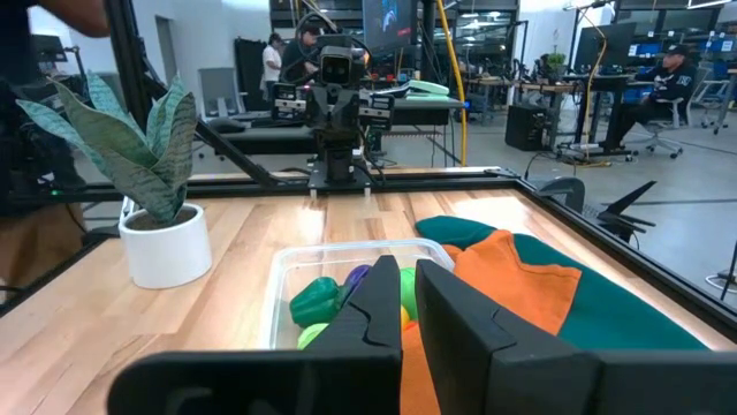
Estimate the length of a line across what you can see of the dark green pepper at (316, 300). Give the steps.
Physical span ≈ 4.5 cm
Endpoints: (290, 307), (336, 296)
Apparent span = sqrt((336 - 290)^2 + (307 - 296)^2) = 47 px
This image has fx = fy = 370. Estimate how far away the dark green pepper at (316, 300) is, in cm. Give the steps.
Distance from the camera = focal length * physical span / apparent span = 370 * 4.5 / 47 = 35.4 cm
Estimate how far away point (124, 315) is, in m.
0.397
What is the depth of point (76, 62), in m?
3.669
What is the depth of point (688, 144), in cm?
517.5
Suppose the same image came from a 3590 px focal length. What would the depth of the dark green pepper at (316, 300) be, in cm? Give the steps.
Distance from the camera = focal length * physical span / apparent span = 3590 * 4.5 / 47 = 343.7 cm
